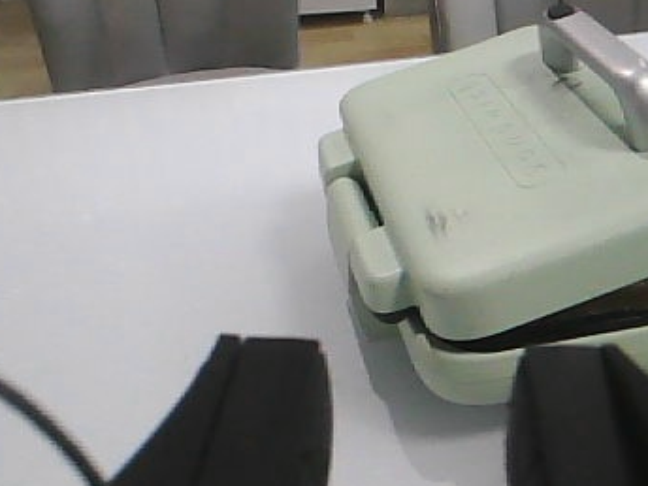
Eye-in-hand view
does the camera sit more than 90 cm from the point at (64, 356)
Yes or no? no
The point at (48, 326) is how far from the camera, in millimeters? 590 mm
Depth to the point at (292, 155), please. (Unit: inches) 30.4 in
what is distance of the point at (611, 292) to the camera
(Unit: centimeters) 44.4 cm
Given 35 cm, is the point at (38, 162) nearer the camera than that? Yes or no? no
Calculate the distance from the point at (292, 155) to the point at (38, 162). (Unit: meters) 0.206 m
